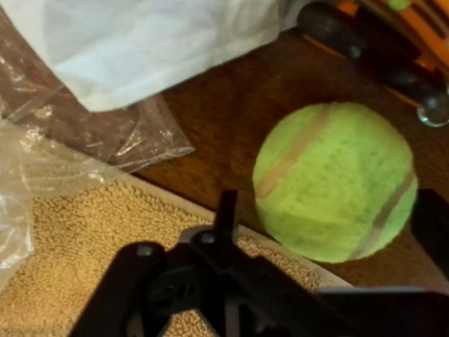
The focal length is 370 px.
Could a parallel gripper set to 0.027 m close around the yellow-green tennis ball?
No
